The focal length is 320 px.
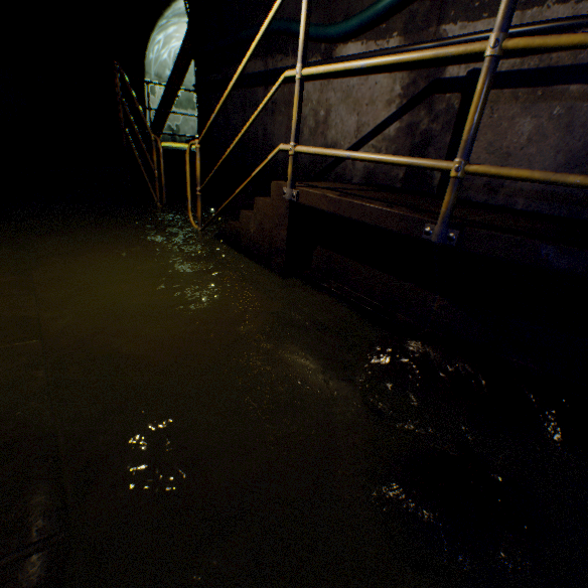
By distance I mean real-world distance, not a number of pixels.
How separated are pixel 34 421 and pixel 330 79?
414 centimetres

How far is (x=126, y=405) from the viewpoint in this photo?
5.32ft

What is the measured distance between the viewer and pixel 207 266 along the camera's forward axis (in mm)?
3533

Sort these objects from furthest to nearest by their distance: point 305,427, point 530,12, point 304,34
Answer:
point 530,12, point 304,34, point 305,427

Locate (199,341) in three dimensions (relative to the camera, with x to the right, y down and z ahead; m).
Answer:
(-0.65, 0.33, 2.20)

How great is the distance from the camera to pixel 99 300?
259 centimetres

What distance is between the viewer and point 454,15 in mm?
2665

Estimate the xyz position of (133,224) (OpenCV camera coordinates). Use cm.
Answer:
(-240, -104, 483)

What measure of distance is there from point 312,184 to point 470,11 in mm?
1762

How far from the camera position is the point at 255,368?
2.00 metres

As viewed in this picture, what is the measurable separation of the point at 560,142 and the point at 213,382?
2844 millimetres

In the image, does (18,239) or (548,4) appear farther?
(18,239)

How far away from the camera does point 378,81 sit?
3307 mm

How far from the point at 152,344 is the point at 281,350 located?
33.7 inches

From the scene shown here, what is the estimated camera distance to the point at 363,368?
1834 mm

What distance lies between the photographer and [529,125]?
2420mm

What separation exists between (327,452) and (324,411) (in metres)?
0.26

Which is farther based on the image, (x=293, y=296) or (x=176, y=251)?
(x=176, y=251)

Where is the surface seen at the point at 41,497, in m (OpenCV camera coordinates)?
(-0.85, 0.69, 1.05)

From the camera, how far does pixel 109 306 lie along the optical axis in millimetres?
2517

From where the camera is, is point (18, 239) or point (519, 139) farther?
point (18, 239)

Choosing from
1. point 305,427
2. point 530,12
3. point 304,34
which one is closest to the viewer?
point 305,427

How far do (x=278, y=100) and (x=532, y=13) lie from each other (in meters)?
3.02
